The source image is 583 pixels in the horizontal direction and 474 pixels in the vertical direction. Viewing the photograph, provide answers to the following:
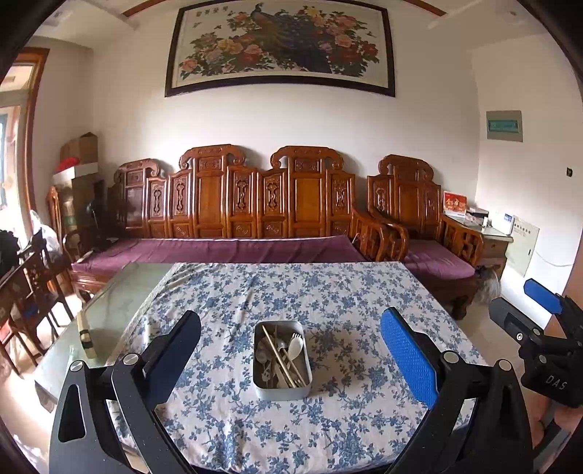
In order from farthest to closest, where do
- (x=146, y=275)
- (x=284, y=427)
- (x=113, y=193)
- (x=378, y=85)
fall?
(x=113, y=193)
(x=378, y=85)
(x=146, y=275)
(x=284, y=427)

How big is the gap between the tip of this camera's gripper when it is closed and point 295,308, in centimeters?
58.1

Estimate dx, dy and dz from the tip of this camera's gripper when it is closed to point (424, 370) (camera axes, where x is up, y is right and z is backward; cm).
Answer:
(-1.4, 5.3, 6.3)

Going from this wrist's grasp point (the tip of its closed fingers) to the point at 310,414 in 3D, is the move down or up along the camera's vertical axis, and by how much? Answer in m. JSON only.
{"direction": "down", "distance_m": 0.300}

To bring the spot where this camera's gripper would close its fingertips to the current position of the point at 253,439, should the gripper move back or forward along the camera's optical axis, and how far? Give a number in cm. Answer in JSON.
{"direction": "forward", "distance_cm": 17.1}

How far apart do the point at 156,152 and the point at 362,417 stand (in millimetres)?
1976

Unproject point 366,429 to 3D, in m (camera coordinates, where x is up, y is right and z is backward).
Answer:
(-0.355, 0.148, -0.315)

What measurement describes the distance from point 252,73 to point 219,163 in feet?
2.41

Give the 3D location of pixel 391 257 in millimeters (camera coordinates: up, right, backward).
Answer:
(-51, 575, -1190)

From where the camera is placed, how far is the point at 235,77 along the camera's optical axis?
1250 mm

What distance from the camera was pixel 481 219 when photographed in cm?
144.0

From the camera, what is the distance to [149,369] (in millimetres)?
63

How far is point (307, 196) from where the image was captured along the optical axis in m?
1.54

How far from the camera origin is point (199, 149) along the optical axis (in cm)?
142.9

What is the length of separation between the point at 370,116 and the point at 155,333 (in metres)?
1.80

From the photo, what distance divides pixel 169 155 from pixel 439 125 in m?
2.24

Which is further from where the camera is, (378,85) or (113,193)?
(113,193)

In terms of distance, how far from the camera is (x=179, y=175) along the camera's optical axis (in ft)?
4.85

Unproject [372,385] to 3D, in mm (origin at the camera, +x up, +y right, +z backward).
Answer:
(-313, 186, -416)

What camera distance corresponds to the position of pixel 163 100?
4.194 ft

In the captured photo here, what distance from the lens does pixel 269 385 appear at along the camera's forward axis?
40.7cm

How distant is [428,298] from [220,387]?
2.448 ft

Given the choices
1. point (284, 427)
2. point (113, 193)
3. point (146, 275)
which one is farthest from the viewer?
point (113, 193)

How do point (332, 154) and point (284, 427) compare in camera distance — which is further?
point (332, 154)

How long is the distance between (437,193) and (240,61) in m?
1.87

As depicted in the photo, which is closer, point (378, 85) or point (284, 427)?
point (284, 427)

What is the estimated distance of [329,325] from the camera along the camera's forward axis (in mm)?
616
